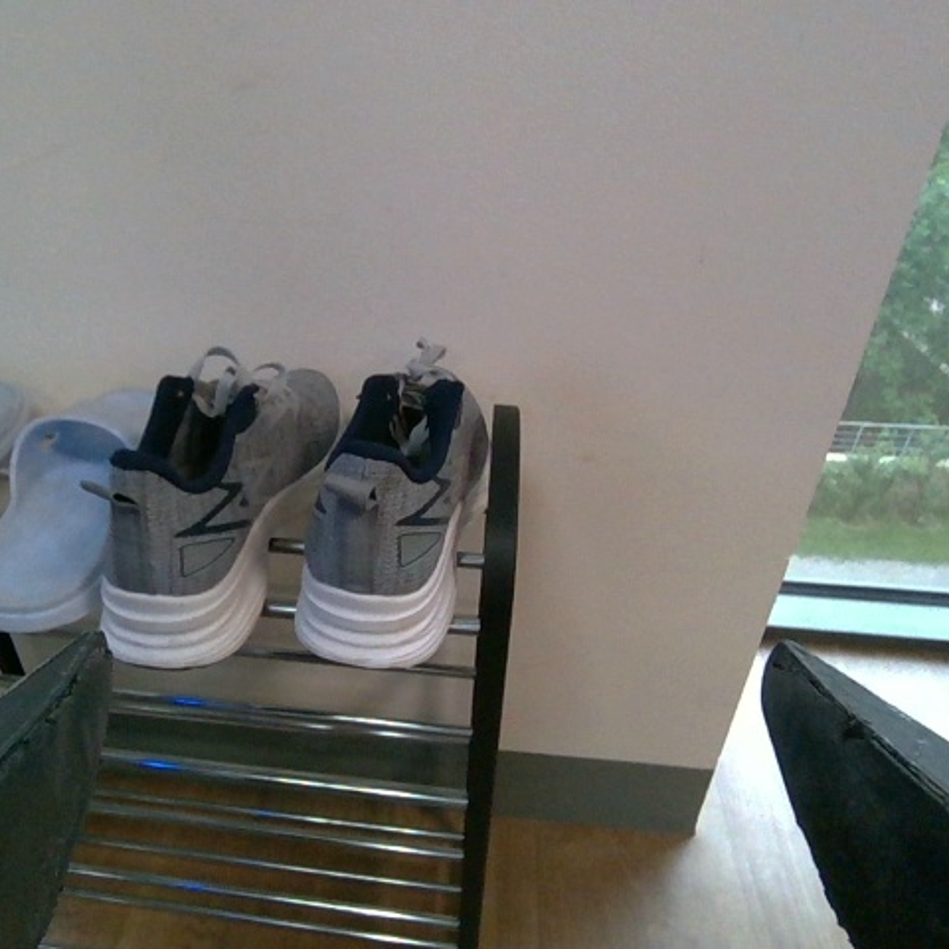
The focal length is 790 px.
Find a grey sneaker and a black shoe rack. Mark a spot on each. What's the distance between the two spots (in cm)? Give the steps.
Grey sneaker: at (406, 465), depth ≈ 41.6 cm
Black shoe rack: at (301, 821), depth ≈ 87.2 cm
Gap across the image ≈ 39.7 cm
Depth gap = 87.2 - 41.6 = 45.6 cm
Total distance = sqrt(gap across the image^2 + depth gap^2) = sqrt(39.7^2 + 45.6^2) = 60.5 cm
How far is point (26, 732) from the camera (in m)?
0.078
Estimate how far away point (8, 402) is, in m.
0.597
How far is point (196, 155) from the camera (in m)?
0.532
